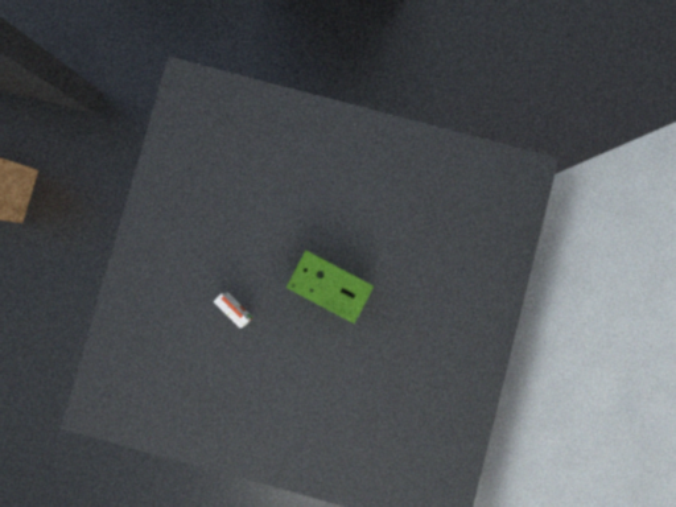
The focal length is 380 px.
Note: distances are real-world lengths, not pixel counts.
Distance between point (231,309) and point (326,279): 0.221 m
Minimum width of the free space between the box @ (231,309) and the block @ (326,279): 0.112 m
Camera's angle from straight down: 2 degrees
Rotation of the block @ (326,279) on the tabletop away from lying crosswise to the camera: 28 degrees
